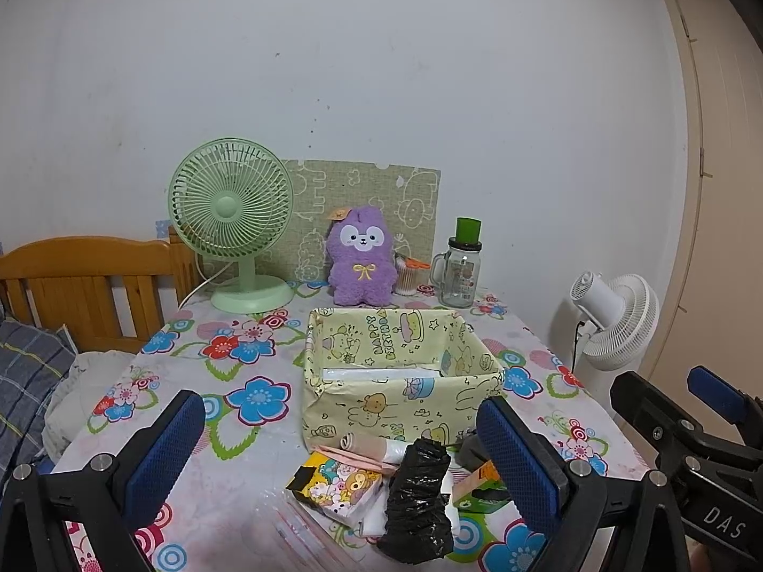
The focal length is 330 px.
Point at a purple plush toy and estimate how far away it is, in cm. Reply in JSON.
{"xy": [363, 274], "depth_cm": 65.4}
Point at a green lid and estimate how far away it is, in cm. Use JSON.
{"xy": [467, 231], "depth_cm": 63.1}
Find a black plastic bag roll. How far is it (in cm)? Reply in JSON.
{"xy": [417, 534], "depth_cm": 19.5}
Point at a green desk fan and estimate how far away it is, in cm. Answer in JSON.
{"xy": [230, 190], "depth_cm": 48.9}
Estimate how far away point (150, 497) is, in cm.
6.3
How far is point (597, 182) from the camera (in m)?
0.709
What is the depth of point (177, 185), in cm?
48.7
